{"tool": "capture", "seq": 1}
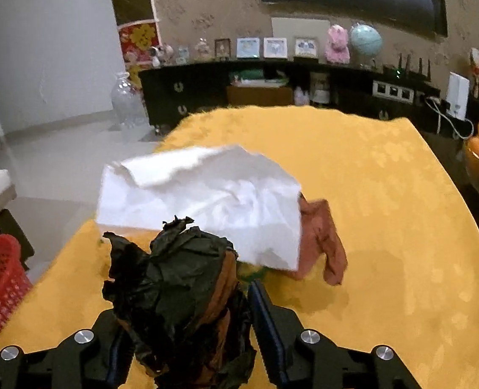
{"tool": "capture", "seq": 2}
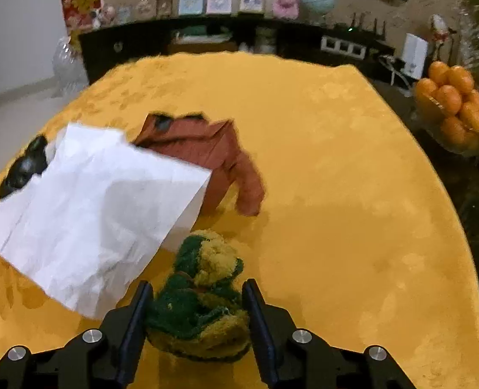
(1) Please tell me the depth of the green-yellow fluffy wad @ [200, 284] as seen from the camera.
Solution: about 10.4 centimetres
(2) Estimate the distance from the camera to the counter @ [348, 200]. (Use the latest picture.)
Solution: about 21.3 centimetres
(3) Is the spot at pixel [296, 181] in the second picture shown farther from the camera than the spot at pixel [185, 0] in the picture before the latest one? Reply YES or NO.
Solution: NO
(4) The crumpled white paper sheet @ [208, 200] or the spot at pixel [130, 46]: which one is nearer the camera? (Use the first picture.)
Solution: the crumpled white paper sheet @ [208, 200]
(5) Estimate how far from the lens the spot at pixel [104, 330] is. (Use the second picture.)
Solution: about 7.2 centimetres
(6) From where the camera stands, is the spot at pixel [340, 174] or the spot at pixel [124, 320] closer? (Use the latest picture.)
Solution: the spot at pixel [124, 320]
